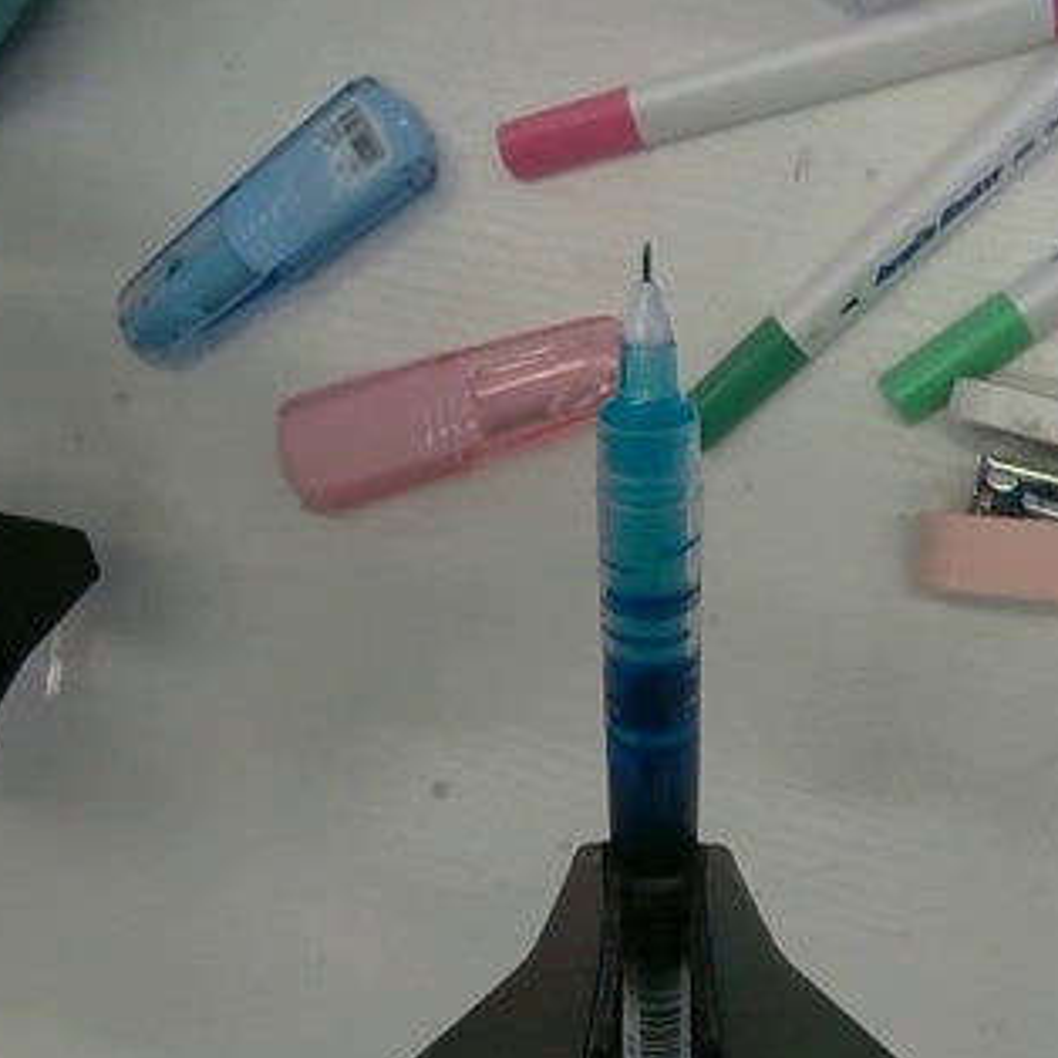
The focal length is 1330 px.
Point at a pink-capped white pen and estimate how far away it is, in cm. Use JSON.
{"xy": [786, 72], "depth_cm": 27.0}
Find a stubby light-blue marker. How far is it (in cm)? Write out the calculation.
Position in the image: (284, 224)
Endpoints: (120, 326), (421, 115)
Apparent span = √((421 - 120)² + (326 - 115)²) = 368 px
True span ≈ 8.6 cm
Depth = focal length · true span / apparent span = 1330 · 8.6 / 368 = 31.1 cm
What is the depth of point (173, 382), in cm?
31.4
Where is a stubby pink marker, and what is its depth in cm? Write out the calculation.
Position in the image: (453, 412)
Endpoints: (438, 355), (472, 465)
Apparent span = √((472 - 438)² + (465 - 355)²) = 115 px
True span ≈ 2.5 cm
Depth = focal length · true span / apparent span = 1330 · 2.5 / 115 = 28.9 cm
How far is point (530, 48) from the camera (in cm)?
28.7
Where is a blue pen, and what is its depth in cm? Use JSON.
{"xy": [651, 584], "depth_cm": 12.2}
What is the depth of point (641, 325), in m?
0.12
